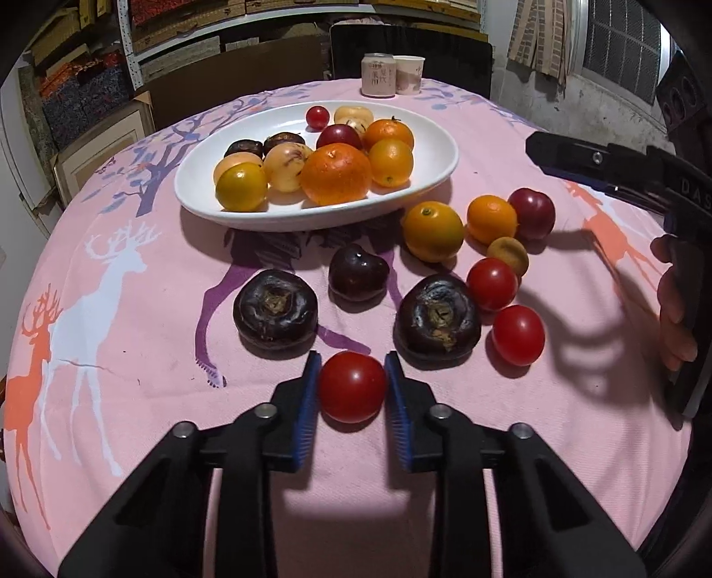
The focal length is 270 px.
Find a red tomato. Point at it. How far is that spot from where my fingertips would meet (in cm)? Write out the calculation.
Where the fingertips would meet: at (351, 364), depth ≈ 13.1 cm
Red tomato: at (352, 380), depth ≈ 10.1 cm
Ahead = object depth − fingertip depth = 10.1 − 13.1 = -3.0 cm
Right of the fingertips ≈ 0.0 cm
Down from the fingertips ≈ -0.1 cm
Straight-line distance = √(ahead² + right² + down²) = √((-3.0)² + 0.0² + (-0.1)²) = 3.0 cm
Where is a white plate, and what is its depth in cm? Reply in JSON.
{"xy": [436, 153], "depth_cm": 21.9}
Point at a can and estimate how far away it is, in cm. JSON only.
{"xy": [377, 65], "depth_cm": 36.1}
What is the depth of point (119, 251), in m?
0.18
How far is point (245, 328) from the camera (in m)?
0.12
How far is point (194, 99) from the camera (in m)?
0.85
